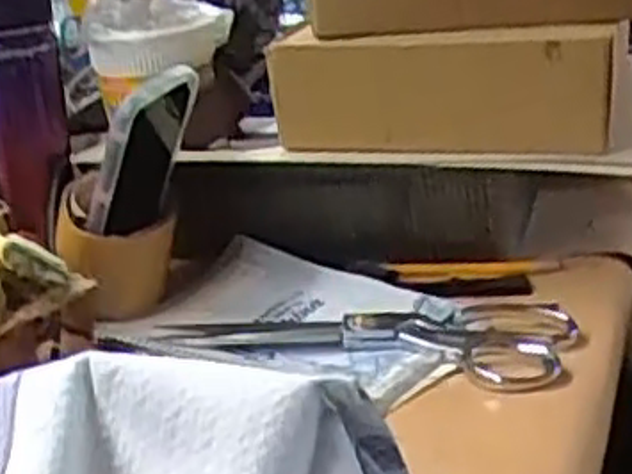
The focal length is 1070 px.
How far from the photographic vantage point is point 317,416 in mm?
382

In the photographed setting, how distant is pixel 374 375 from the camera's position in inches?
23.75

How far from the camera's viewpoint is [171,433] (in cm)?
38.8

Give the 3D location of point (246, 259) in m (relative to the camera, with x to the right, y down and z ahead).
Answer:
(-0.047, 0.015, 0.729)

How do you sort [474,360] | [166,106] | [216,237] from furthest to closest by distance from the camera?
[216,237] → [166,106] → [474,360]

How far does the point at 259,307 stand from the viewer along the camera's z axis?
0.69 m

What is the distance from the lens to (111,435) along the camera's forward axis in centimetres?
39.7

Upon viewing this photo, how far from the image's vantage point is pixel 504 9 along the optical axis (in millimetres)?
767

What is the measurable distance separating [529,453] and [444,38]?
9.78 inches

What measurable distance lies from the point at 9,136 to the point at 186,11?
0.471ft

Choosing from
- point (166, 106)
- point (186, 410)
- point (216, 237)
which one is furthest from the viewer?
point (216, 237)

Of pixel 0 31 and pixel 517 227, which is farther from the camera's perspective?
pixel 517 227

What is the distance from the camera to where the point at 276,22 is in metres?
0.99

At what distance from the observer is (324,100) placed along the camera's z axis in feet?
2.19

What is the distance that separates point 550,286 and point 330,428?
0.34 metres

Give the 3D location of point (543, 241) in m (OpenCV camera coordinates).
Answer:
(0.172, 0.003, 0.818)

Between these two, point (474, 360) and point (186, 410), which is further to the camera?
point (474, 360)

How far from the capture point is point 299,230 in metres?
0.74

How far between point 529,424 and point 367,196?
21.4 centimetres

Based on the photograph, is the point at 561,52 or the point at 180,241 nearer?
the point at 561,52

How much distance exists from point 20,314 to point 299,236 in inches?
9.78

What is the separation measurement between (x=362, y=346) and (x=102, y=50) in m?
0.26

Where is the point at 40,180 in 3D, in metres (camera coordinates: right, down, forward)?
(-0.189, -0.038, 0.729)
